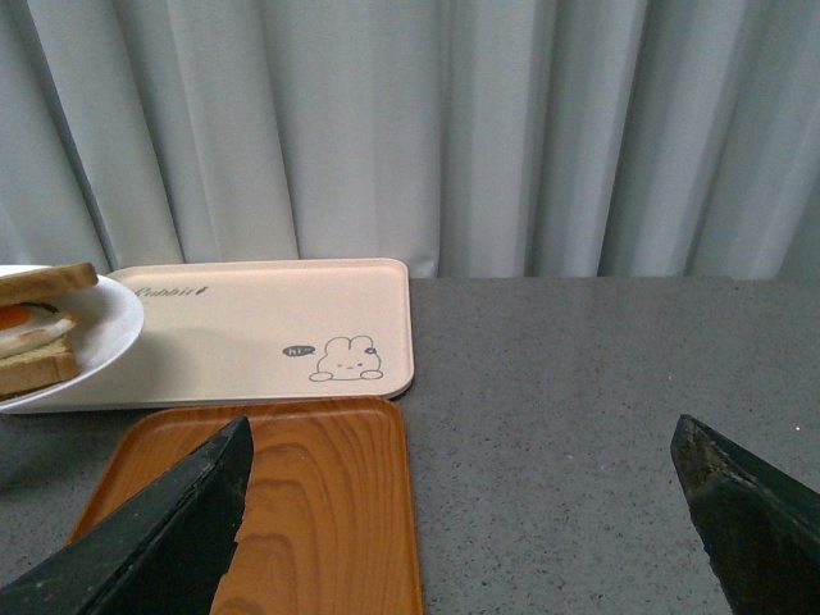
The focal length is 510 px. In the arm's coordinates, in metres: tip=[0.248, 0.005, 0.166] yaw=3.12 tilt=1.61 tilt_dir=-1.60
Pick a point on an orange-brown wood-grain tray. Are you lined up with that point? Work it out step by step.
Orange-brown wood-grain tray: pixel (320, 506)
Going straight down, the gripper lands: below the picture
Offset right in the picture ≈ -0.078 m
Offset up in the picture ≈ 0.168 m
Picture right, in the arm's axes = (cos(yaw), sin(yaw)) = (cos(3.12), sin(3.12)) = (-1.000, 0.022)
Picture up, in the arm's axes = (-sin(yaw), cos(yaw)) = (-0.022, -1.000)
Move = offset right * picture right + offset up * picture up = -0.078 * (-1.000, 0.022) + 0.168 * (-0.022, -1.000) = (0.074, -0.170) m
Goal = tip + move = (0.248, 0.005) + (0.074, -0.170) = (0.322, -0.165) m
Length of the move = sqrt(0.074^2 + (-0.170)^2) = 0.185 m
Lined up (within 0.02 m)? 0.185 >= 0.02, so no
